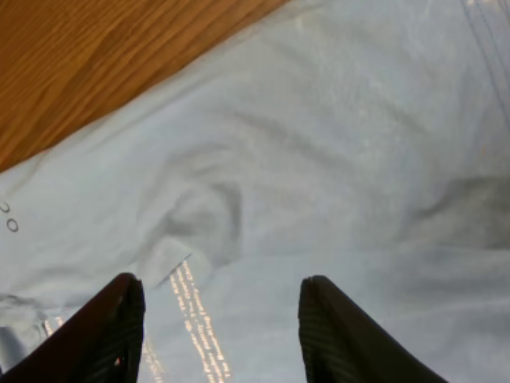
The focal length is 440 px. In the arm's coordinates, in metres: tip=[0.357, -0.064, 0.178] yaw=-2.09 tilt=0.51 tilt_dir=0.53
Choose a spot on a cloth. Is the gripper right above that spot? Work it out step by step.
Cloth: at (347, 153)
Spot straight below the gripper: (360, 145)
Offset right in the image ≈ -0.008 m
Offset up in the image ≈ -0.007 m
Image right, in the arm's axes = (cos(yaw), sin(yaw)) = (cos(-2.09), sin(-2.09)) = (-0.496, -0.868)
Image up, in the arm's axes = (-sin(yaw), cos(yaw)) = (0.868, -0.496)
Move = offset right · image right + offset up · image up = -0.008 · (-0.496, -0.868) + (-0.007) · (0.868, -0.496) = (-0.002, 0.010) m
Goal = tip + move = (0.357, -0.064) + (-0.002, 0.010) = (0.355, -0.054) m
Length of the move = √((-0.002)² + 0.010²) = 0.010 m
Lined up (within 0.02 m)? 0.010 < 0.02, so yes
